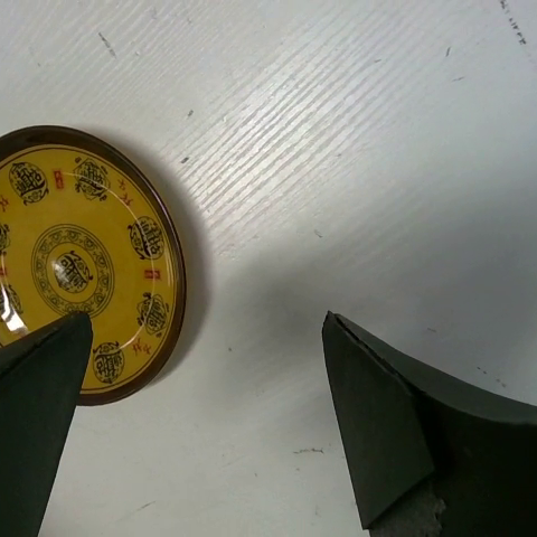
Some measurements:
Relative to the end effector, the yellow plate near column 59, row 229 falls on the left.
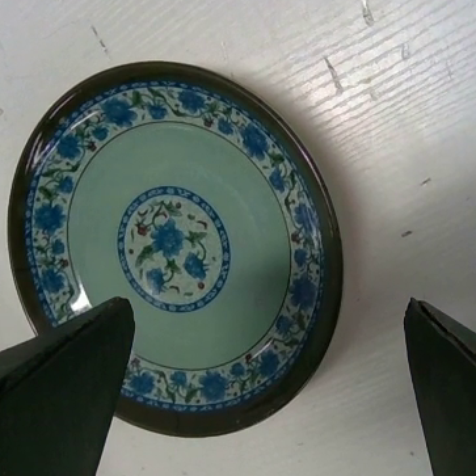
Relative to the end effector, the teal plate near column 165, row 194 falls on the left.
